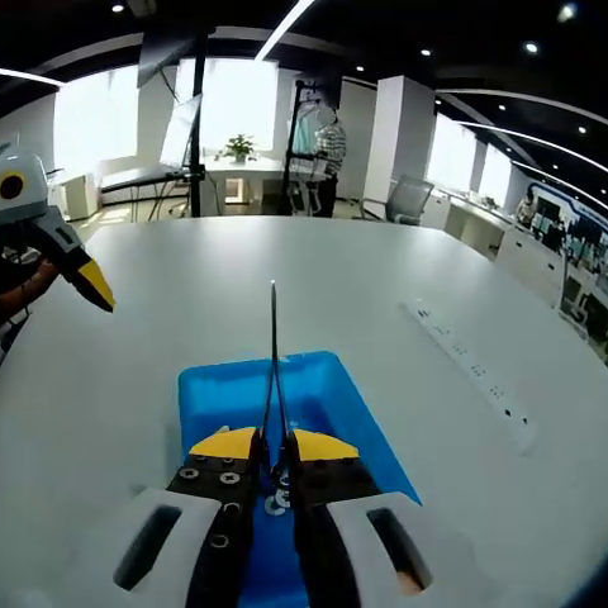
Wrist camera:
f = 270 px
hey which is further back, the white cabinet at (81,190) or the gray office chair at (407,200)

The white cabinet.

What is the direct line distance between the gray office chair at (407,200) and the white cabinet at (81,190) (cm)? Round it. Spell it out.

Four hundred sixteen centimetres.

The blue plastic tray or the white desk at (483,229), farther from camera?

The white desk.

